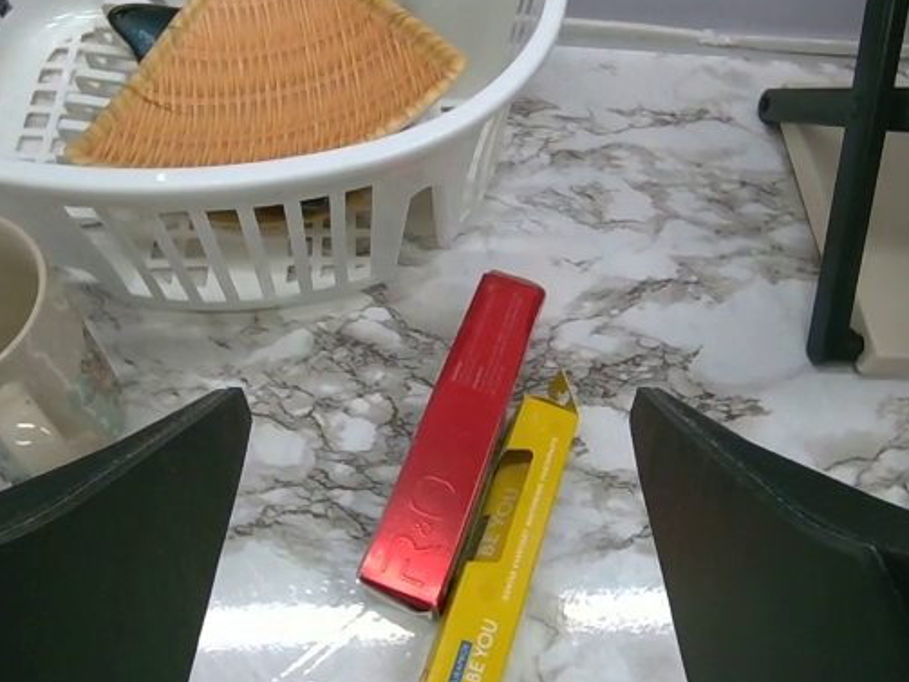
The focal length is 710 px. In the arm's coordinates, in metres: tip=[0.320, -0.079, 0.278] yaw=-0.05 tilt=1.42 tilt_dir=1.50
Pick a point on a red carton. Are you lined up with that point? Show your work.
Red carton: at (414, 552)
Going straight down, the gripper lands at: (403, 592)
Gap right in the picture: about 0.005 m
Gap up in the picture: about 0.018 m
Picture right, in the arm's axes = (cos(yaw), sin(yaw)) = (cos(-0.05), sin(-0.05)) = (0.999, -0.050)
Picture up, in the arm's axes = (-sin(yaw), cos(yaw)) = (0.050, 0.999)
Move = gap right * picture right + gap up * picture up = 0.005 * (0.999, -0.050) + 0.018 * (0.050, 0.999) = (0.006, 0.018) m
Goal = tip + move = (0.320, -0.079) + (0.006, 0.018) = (0.326, -0.061) m
Length of the move = sqrt(0.006^2 + 0.018^2) = 0.019 m
Lined up (within 0.02 m)? 0.019 < 0.02, so yes
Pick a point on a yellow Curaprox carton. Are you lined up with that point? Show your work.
Yellow Curaprox carton: at (479, 625)
Going straight down, the gripper lands at: (403, 592)
Gap right in the picture: about 0.037 m
Gap up in the picture: about -0.013 m
Picture right, in the arm's axes = (cos(yaw), sin(yaw)) = (cos(-0.05), sin(-0.05)) = (0.999, -0.050)
Picture up, in the arm's axes = (-sin(yaw), cos(yaw)) = (0.050, 0.999)
Move = gap right * picture right + gap up * picture up = 0.037 * (0.999, -0.050) + (-0.013) * (0.050, 0.999) = (0.036, -0.015) m
Goal = tip + move = (0.320, -0.079) + (0.036, -0.015) = (0.356, -0.094) m
Length of the move = sqrt(0.036^2 + (-0.015)^2) = 0.039 m
Lined up (within 0.02 m)? 0.039 >= 0.02, so no
